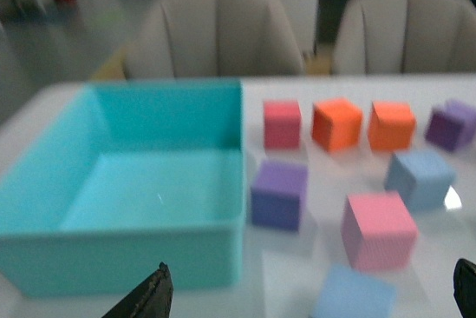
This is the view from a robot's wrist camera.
Tell me the horizontal and vertical moves to align the end effector with the blue block seen at (349, 317). I need it in inches.
right by 2.1 in; down by 6.0 in

If the gripper moves 20 in in the direction it points, is it still short of the teal bin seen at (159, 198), or not?
no

How far do I need to slide sideways to line up with the teal bin? I need it in inches.
left by 6.3 in

How far forward along the approach axis does the blue block seen at (349, 317) sit relative to the gripper's fingertips? I need it in inches.
4.2 in

